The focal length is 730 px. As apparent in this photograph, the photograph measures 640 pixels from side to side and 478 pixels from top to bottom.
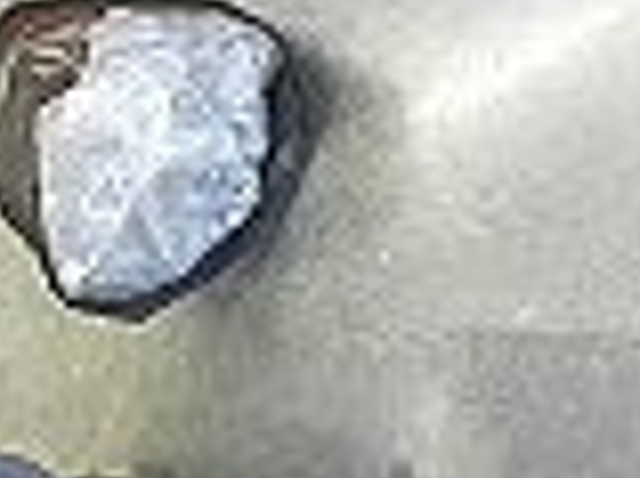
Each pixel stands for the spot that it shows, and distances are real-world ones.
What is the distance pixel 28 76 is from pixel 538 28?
0.401 metres

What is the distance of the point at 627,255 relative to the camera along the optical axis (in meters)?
0.529

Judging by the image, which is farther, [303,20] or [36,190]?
[303,20]

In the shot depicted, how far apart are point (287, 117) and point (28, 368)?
539mm

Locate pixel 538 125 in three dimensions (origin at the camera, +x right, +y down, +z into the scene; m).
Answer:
(0.167, -0.086, 0.577)

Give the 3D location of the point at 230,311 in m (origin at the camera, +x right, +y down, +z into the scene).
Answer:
(-0.091, 0.075, 0.741)

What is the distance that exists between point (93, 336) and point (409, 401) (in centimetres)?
43.2

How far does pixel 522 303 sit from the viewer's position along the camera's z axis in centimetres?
57.0

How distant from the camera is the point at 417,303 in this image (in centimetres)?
62.0

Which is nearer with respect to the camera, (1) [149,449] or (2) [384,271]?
(2) [384,271]

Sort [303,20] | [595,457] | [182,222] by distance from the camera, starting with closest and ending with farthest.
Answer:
[595,457], [182,222], [303,20]

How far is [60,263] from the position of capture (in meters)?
0.592

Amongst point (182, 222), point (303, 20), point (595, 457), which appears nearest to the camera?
point (595, 457)

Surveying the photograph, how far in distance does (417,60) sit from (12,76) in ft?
1.116

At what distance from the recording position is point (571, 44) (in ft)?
1.870

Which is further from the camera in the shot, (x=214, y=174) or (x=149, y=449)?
(x=149, y=449)

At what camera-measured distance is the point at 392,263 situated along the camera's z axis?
63.7 centimetres

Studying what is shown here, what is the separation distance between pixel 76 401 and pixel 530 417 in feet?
1.863

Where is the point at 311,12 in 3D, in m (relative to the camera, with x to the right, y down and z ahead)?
(-0.008, -0.214, 0.710)

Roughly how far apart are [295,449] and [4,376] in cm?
51.6

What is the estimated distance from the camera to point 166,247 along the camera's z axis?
2.053 feet

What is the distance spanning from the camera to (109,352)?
852 millimetres

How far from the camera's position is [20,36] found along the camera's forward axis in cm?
61.3
